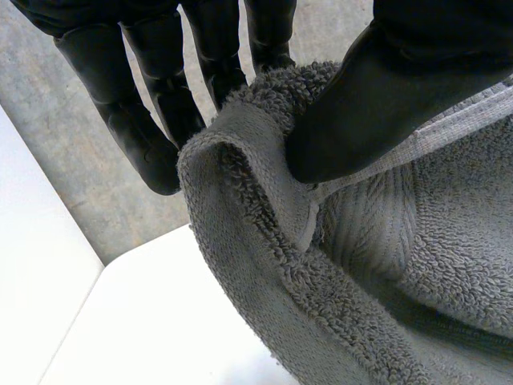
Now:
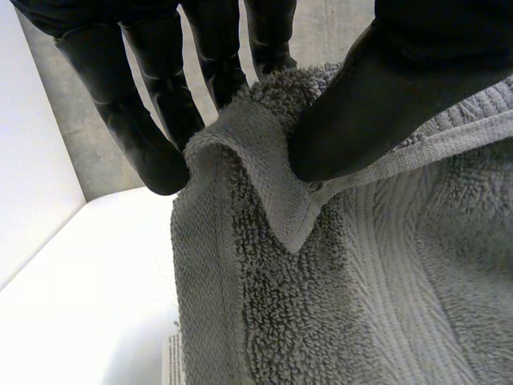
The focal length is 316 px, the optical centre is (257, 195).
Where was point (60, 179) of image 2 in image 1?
[75, 253]
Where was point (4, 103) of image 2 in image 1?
[10, 201]
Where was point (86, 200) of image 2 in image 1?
[104, 265]
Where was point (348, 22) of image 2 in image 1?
[312, 39]
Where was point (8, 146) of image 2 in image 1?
[21, 240]
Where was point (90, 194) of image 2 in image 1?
[106, 257]
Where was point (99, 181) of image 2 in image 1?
[112, 243]
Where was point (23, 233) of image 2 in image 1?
[51, 316]
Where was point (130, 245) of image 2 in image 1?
[150, 307]
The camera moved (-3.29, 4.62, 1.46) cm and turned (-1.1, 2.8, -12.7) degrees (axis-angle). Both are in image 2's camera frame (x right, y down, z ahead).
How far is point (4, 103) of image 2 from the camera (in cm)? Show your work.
Match in image 1: (10, 201)
Lens distortion: small
Corrected for the turn = (10, 201) rotated by (1.1, -2.8, 12.7) degrees = (-10, 137)
Disparity in y = 137 - 103 = 34 px
Pixels from centre = 137 - 195 = -58 px
Depth = (focal length * move down - pixels from centre * move ahead) / disparity = (316 * 4.62 - (-58) * 1.46) / 34 = (1459.92 - (-84.68)) / 34 = 1544.6 / 34 = 45.4 cm
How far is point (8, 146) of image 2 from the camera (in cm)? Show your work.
Match in image 1: (21, 240)
Lens distortion: small
Corrected for the turn = (21, 240) rotated by (1.1, -2.8, 12.7) degrees = (-7, 179)
Disparity in y = 179 - 146 = 33 px
Pixels from centre = 179 - 195 = -16 px
Depth = (focal length * move down - pixels from centre * move ahead) / disparity = (316 * 4.62 - (-16) * 1.46) / 33 = (1459.92 - (-23.36)) / 33 = 1483.28 / 33 = 44.9 cm
